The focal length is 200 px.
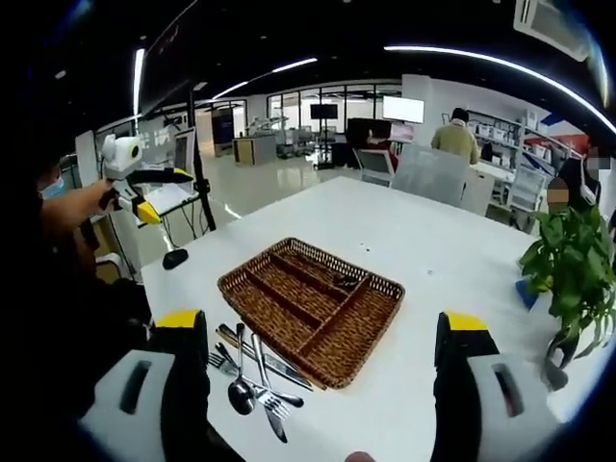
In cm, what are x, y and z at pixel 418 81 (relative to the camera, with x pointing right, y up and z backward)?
(258.0, 374.0, -389.9)

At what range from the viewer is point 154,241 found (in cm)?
202.1

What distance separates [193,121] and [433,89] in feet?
18.27

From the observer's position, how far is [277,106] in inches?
239.70

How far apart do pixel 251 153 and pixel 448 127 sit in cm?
454.9

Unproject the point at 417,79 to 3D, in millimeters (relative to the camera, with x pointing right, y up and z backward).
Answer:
(2561, 3799, -3888)

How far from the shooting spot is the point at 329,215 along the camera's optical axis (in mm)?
815

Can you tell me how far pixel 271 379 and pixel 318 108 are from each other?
4.73 metres

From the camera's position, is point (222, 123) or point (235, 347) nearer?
point (235, 347)

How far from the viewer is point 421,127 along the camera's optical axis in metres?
4.43

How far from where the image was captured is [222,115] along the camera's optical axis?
17.716ft

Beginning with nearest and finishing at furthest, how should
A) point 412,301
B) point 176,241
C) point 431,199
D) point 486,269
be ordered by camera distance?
point 412,301
point 486,269
point 431,199
point 176,241

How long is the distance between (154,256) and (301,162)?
4342mm

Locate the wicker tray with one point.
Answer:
(309, 305)

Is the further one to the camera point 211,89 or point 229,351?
point 211,89

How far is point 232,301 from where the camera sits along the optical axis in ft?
1.25

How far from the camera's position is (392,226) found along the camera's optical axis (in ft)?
2.39

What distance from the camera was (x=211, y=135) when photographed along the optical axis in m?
5.50
